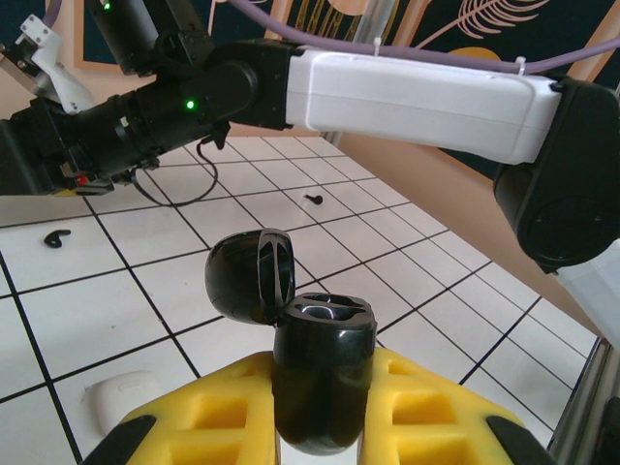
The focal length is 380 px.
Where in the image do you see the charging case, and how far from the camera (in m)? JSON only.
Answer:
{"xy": [320, 387], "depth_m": 0.070}

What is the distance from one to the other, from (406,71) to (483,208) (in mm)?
600

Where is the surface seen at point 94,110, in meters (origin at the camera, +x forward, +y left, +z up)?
(0.307, 0.173, 0.100)

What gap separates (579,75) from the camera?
0.635 meters

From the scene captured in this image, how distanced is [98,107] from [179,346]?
0.218m

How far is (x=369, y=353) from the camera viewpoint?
0.074 metres

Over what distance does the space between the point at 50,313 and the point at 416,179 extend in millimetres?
736

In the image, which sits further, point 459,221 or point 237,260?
point 459,221

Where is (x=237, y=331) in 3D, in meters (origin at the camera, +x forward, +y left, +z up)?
(0.388, 0.071, -0.098)

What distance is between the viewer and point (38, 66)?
303 millimetres

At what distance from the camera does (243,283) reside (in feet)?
0.251

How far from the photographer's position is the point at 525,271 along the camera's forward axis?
2.450 feet

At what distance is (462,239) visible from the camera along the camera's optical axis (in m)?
0.752

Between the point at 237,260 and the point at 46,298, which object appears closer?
the point at 237,260

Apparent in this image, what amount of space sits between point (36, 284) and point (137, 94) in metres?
0.202

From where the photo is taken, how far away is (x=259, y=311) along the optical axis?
77 mm

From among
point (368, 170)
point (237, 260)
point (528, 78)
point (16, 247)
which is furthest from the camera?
point (368, 170)

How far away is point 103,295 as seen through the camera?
1.207ft
